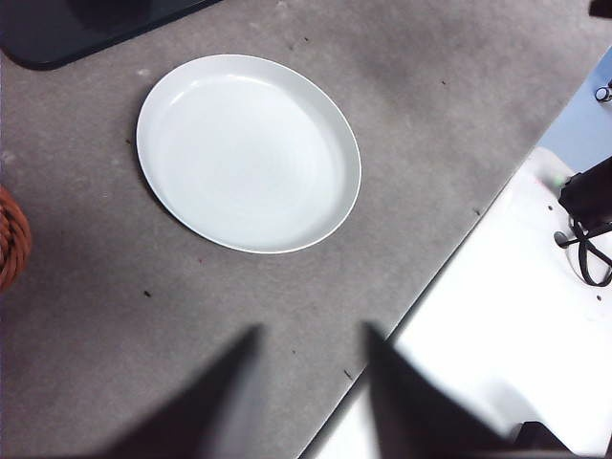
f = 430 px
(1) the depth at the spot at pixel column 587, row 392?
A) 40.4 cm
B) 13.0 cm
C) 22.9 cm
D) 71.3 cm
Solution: A) 40.4 cm
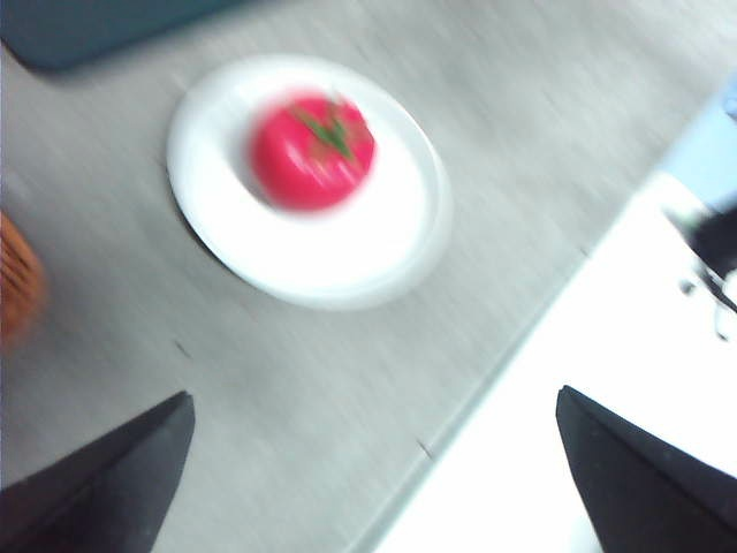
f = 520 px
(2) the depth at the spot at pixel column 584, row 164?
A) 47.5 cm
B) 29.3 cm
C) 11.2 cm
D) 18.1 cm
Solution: A) 47.5 cm
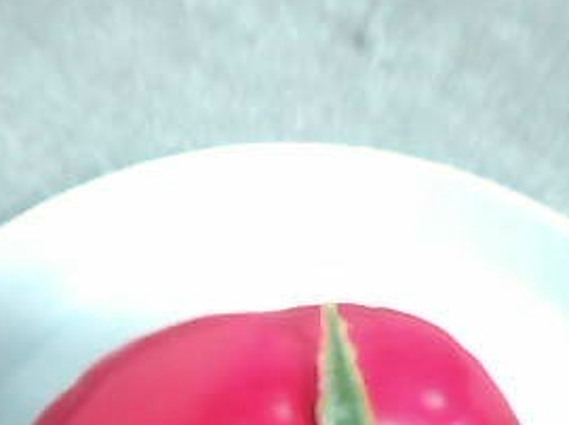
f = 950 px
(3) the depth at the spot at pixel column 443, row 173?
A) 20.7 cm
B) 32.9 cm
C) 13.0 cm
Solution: A) 20.7 cm
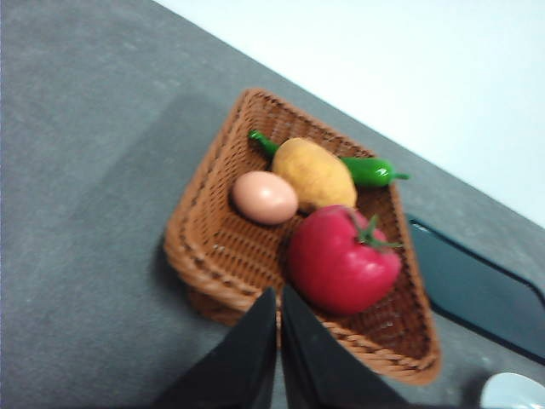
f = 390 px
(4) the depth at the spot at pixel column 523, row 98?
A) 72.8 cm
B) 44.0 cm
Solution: A) 72.8 cm
